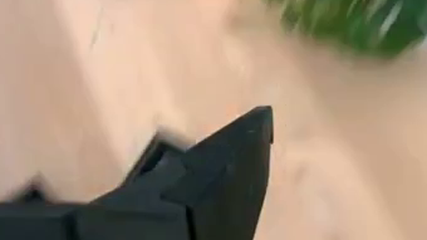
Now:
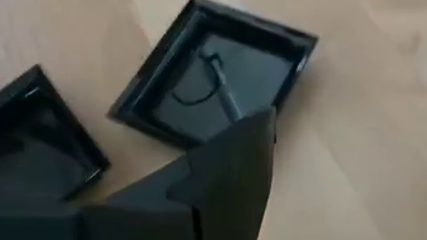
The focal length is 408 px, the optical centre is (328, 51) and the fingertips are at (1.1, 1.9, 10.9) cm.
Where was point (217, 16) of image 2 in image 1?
[177, 152]
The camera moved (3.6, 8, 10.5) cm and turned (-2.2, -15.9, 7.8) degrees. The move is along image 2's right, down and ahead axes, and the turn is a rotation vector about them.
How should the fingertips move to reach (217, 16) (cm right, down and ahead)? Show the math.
In image 1: (177, 152)
Lens distortion: small
Without the rotation = (177, 152) rotated by (2.2, 15.9, -7.8) degrees = (310, 141)
Parallax in y = 141 - 16 = 125 px
Pixels from centre = 141 - 51 = 90 px
Depth = (focal length · move down - pixels from centre · move ahead) / parallax = (408 · 8 - 90 · 10.5) / 125 = (3264 - 945) / 125 = 2319 / 125 = 18.6 cm
Right of the camera = (x - centre x) · depth / focal length = (217 - 328) · 18.6 / 408 = -5.1 cm
Down from the camera = (y - centre y) · depth / focal length = (16 - 51) · 18.6 / 408 = -1.6 cm
From the fingertips = (right, down, depth) - fingertips = (-5.1, -1.6, 18.6) - (1.1, 1.9, 10.9) = (-6.2, -3.5, 7.7) cm
Between the fingers? no
